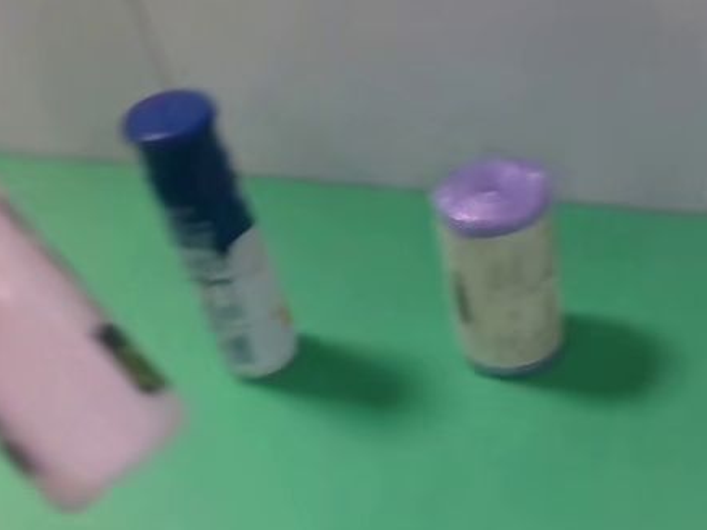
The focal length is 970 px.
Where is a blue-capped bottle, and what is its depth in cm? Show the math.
Position in the image: (205, 231)
Opposite edges: (178, 248), (254, 218)
Size in pixels = √((254 - 178)² + (248 - 218)²) = 82 px
True size ≈ 4.2 cm
Depth = focal length × true size / size in pixels = 970 × 4.2 / 82 = 49.7 cm
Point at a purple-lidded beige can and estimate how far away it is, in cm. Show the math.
Position in the image: (499, 262)
Opposite edges: (484, 160), (522, 371)
Size in pixels = √((522 - 484)² + (371 - 160)²) = 214 px
True size ≈ 11.7 cm
Depth = focal length × true size / size in pixels = 970 × 11.7 / 214 = 53.0 cm
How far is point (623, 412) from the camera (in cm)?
51.8
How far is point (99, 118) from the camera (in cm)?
75.1
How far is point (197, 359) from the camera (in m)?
0.59
